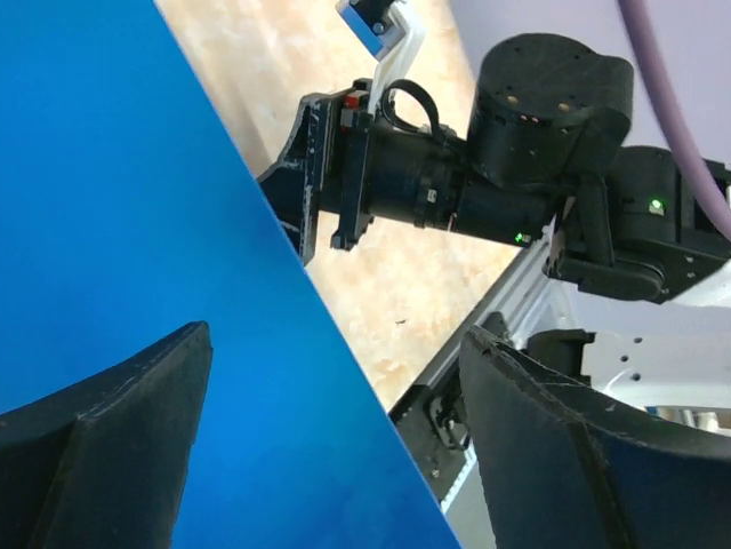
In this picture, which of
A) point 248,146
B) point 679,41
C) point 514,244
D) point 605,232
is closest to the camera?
point 605,232

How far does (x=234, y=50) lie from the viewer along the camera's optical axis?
0.40m

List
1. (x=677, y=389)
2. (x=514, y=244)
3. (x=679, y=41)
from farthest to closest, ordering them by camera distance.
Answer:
1. (x=679, y=41)
2. (x=677, y=389)
3. (x=514, y=244)

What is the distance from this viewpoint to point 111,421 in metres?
0.08

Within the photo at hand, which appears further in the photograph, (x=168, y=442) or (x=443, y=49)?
(x=443, y=49)

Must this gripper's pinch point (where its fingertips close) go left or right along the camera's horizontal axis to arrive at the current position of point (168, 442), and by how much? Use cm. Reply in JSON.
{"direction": "left", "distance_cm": 3.5}

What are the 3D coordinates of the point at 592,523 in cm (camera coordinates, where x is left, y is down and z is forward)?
(-3.3, 3.6, 7.4)

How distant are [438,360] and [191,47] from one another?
0.40 m

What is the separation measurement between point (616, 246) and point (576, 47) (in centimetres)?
10.5

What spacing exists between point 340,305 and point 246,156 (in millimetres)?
160

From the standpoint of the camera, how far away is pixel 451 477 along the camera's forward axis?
55.5 centimetres

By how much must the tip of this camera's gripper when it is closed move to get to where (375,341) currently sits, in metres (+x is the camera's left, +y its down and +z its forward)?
(-0.020, 0.047, 0.345)

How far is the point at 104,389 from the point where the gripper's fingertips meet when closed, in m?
0.07

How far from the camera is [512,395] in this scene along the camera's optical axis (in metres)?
0.11

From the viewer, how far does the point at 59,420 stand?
7.5cm

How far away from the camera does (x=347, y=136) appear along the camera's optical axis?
0.932 feet

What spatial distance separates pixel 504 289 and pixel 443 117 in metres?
0.25

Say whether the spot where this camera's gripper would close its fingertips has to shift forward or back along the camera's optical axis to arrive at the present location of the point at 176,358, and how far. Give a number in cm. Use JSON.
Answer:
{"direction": "back", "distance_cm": 3.2}

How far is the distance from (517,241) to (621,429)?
0.766 ft

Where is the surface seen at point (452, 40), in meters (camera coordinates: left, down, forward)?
(-0.116, -0.312, 0.666)

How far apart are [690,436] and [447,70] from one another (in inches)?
25.45

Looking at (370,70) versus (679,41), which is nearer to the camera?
(370,70)

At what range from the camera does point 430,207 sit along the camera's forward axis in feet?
0.98

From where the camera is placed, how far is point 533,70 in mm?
230

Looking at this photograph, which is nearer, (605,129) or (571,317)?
(605,129)

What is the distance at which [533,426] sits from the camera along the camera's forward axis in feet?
0.31

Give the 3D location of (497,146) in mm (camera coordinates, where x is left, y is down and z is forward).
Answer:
(-64, -62, 244)
